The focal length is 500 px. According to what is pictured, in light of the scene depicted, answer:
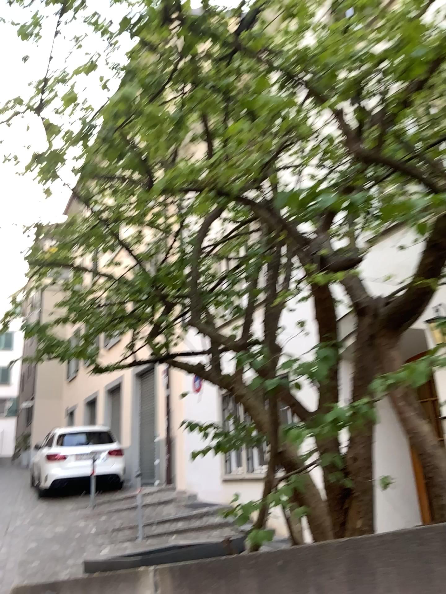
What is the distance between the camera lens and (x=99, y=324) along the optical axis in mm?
2521

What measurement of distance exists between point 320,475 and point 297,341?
121cm

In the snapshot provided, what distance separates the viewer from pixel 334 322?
1.76 meters

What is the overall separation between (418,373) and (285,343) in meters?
1.99

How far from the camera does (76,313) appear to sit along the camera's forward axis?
248 cm

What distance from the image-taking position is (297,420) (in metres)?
1.98

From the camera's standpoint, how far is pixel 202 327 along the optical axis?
2.23 metres

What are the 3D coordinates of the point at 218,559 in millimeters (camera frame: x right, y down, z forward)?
(-16, 768, 1445)

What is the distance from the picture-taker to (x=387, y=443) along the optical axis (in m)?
1.64

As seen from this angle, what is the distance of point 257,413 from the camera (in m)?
2.27

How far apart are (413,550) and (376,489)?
0.55 m

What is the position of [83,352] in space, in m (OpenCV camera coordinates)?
(-0.75, 0.31, 2.64)

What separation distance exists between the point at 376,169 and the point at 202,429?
140 centimetres

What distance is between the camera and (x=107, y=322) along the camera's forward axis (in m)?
2.54

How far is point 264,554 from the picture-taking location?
1349 millimetres

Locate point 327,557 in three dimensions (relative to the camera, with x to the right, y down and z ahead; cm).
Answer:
(25, 63, 119)
